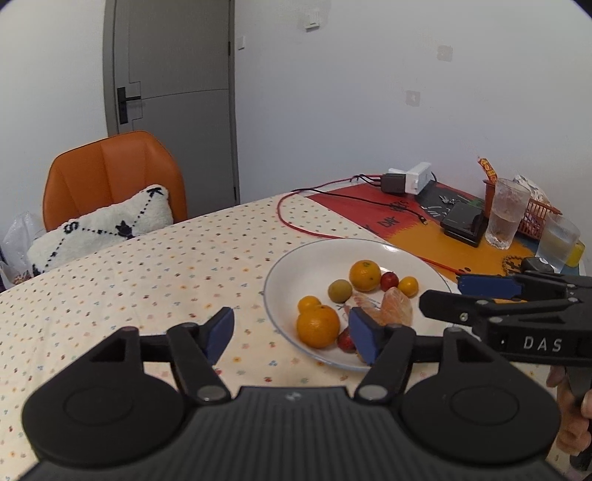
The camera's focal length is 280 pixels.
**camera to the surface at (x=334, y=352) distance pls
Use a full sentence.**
Looking through the camera, the surface at (x=334, y=352) is about 0.24 metres away.

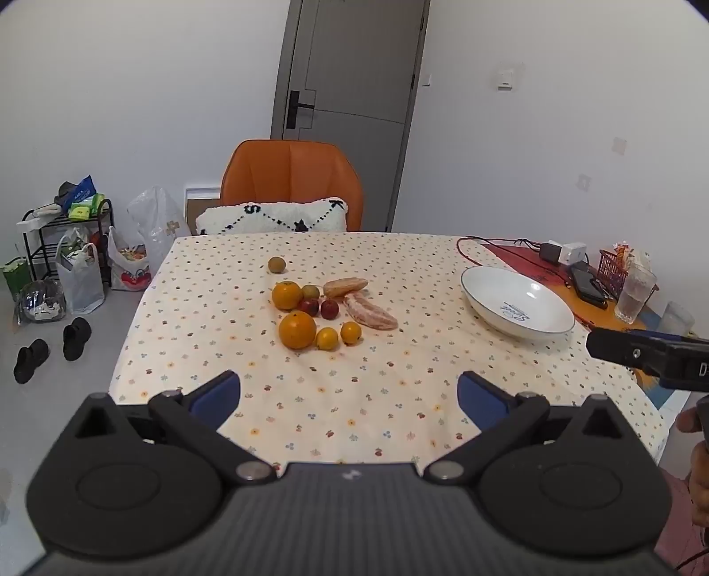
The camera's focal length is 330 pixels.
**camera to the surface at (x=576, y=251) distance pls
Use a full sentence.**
Looking through the camera, the surface at (x=576, y=251) is about 0.75 metres away.

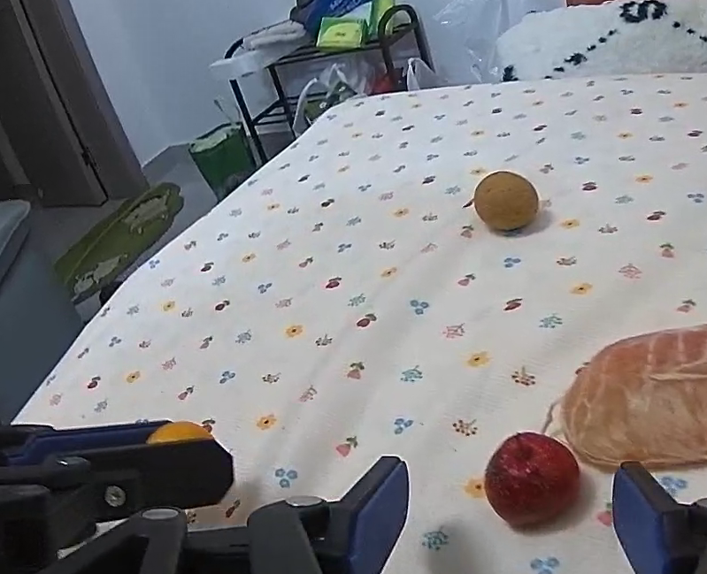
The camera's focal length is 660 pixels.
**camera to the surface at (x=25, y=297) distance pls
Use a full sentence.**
Looking through the camera, the surface at (x=25, y=297) is about 1.44 metres away.

